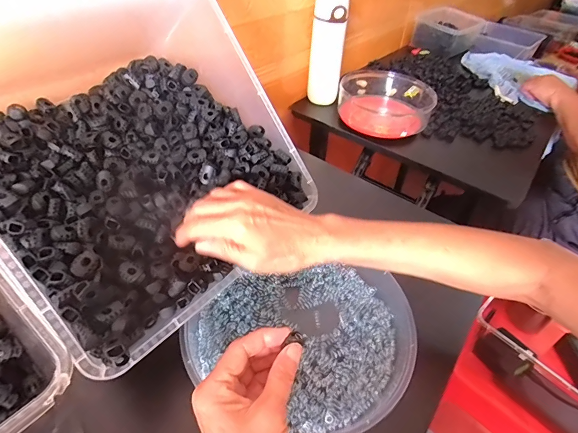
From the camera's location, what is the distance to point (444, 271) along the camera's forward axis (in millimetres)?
337

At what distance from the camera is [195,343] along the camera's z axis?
14.97 inches

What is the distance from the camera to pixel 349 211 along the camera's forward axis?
65.1 centimetres

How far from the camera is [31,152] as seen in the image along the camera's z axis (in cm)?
38.1

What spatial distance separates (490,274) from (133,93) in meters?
0.440

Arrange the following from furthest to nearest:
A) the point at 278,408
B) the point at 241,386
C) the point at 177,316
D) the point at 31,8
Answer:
the point at 31,8
the point at 177,316
the point at 241,386
the point at 278,408

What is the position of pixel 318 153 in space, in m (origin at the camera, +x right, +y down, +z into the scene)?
(0.069, -0.146, 0.836)

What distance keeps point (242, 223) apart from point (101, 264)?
126 millimetres

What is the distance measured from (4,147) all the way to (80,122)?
8.0 cm

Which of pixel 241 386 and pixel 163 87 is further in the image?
pixel 163 87

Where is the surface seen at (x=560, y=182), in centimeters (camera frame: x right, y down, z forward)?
(68.6, -8.6, 88.8)

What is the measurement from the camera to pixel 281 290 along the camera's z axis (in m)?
0.439

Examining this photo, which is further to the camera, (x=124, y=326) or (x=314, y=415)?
(x=314, y=415)

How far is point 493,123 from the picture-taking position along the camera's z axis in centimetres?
78.8

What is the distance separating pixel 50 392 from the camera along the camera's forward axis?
0.704ft

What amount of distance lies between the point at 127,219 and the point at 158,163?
0.080m

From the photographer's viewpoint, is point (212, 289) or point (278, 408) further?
point (212, 289)

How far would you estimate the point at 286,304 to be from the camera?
0.429 meters

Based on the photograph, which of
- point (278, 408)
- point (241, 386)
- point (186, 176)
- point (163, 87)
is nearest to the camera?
point (278, 408)

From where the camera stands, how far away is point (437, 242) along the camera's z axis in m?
0.332

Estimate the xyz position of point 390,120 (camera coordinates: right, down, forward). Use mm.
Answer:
(214, -203, 751)

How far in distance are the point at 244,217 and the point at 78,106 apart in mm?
253

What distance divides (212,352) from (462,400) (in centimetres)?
53.3
